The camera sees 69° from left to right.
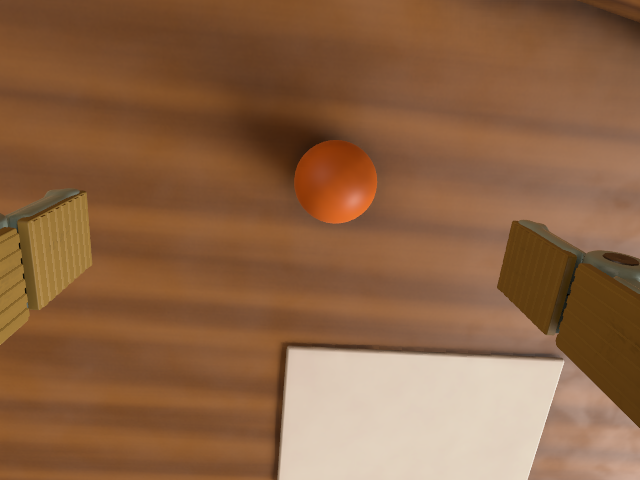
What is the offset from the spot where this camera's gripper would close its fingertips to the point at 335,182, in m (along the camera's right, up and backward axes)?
(0.014, 0.027, -0.016)

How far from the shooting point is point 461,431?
0.317 metres

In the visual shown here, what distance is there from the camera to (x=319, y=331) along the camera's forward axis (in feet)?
0.946

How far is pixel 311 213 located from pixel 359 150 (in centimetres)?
3.9

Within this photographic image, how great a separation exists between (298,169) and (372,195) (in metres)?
0.038

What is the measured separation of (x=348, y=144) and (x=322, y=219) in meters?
0.039

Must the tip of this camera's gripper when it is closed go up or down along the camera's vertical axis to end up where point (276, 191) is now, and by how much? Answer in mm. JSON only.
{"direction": "up", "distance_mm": 27}

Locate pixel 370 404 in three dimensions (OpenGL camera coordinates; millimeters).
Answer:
(33, -107, -305)

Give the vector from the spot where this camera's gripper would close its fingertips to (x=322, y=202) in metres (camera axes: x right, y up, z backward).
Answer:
(0.008, 0.018, -0.021)

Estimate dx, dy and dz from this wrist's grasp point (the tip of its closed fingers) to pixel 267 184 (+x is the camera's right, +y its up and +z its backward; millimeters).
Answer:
(-22, 31, -55)

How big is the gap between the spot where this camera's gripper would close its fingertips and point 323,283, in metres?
0.082

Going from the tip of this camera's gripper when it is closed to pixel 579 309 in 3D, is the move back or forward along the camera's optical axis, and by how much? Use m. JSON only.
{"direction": "back", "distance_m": 0.047}

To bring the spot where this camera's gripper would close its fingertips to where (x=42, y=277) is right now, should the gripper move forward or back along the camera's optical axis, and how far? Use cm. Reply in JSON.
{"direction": "back", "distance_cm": 4.3}

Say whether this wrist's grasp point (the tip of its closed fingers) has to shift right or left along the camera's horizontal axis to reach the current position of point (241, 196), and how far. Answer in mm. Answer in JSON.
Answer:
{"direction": "left", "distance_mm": 36}

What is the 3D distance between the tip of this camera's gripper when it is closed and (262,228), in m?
0.069

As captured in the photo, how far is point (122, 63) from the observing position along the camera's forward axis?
230 millimetres

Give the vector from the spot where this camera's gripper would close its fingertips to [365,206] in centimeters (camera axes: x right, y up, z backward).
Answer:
(2.9, 1.7, -2.9)

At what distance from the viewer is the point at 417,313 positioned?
288 mm

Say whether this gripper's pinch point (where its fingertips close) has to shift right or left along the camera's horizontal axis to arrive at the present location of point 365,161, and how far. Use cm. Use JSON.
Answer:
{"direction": "right", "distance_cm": 2.9}

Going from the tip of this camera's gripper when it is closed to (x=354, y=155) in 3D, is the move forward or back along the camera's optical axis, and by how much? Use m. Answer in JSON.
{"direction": "forward", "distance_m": 0.021}
